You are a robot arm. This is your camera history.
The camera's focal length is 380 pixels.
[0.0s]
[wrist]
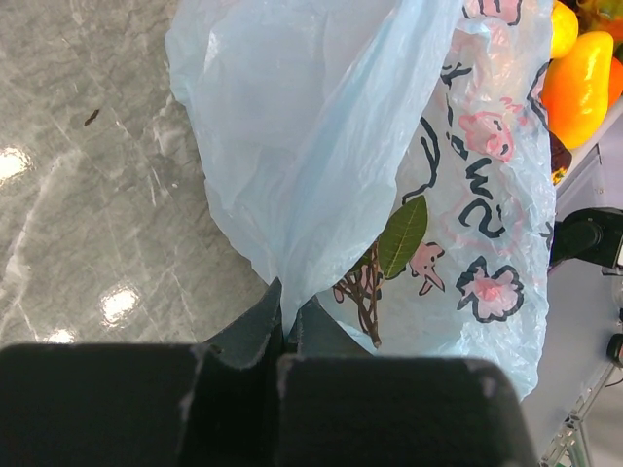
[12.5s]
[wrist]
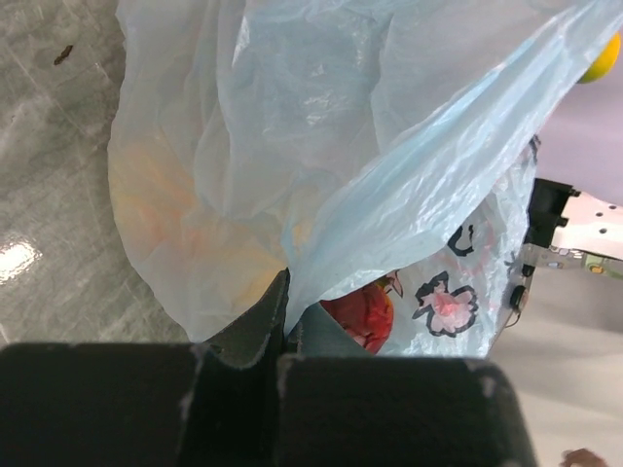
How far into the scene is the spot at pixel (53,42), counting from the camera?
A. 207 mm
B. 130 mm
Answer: A
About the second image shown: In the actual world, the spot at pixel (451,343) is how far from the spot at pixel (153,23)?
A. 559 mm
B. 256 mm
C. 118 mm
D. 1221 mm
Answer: B
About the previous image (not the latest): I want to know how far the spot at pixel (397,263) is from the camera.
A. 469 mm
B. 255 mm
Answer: B
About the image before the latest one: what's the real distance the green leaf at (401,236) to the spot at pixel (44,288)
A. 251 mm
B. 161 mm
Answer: A
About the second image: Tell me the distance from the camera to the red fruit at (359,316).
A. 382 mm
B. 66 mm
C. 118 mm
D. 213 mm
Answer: D
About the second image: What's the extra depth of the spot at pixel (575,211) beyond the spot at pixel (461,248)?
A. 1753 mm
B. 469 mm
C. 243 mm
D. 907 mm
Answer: C
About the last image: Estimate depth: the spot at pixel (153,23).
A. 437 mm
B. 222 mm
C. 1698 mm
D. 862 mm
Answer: B
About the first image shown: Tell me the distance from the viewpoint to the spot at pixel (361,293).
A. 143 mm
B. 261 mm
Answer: B
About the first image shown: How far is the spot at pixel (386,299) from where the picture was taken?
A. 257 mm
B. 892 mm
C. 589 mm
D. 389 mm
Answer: A
